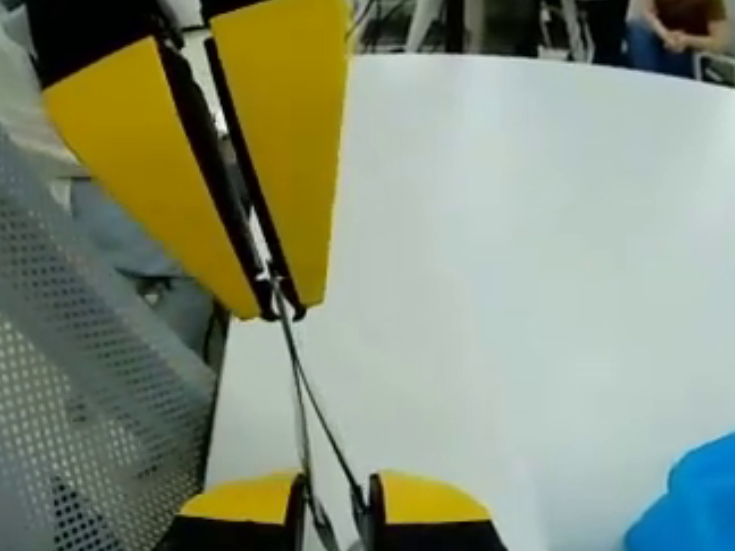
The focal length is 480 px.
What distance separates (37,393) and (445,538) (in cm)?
13.8

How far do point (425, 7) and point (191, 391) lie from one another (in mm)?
1986

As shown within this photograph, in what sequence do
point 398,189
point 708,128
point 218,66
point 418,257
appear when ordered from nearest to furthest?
point 218,66, point 418,257, point 398,189, point 708,128

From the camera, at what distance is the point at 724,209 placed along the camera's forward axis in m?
0.310

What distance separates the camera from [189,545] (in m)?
0.068

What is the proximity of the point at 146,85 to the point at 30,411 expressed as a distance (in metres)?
0.132

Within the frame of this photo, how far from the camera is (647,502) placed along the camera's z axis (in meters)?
0.153

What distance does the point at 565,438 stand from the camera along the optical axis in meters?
0.179

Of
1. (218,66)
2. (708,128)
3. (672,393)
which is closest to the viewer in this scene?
(218,66)

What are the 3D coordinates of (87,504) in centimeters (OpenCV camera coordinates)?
(-9.8, 8.5, 13.6)

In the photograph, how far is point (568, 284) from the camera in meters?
0.248

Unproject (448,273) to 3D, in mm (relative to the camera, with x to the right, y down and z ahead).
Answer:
(43, -1, 254)

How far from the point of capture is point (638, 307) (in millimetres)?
234

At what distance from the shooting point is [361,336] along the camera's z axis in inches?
8.72

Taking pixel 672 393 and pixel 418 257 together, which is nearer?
pixel 672 393

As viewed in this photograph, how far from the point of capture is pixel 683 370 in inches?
7.87

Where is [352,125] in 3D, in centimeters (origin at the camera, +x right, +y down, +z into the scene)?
(-1.2, -12.6, 39.1)

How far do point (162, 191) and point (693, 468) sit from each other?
154mm

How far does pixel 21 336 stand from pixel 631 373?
0.254 meters

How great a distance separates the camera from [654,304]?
0.235m

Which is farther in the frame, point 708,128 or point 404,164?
point 708,128

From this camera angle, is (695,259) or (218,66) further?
(695,259)

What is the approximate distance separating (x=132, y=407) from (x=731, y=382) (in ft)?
0.914
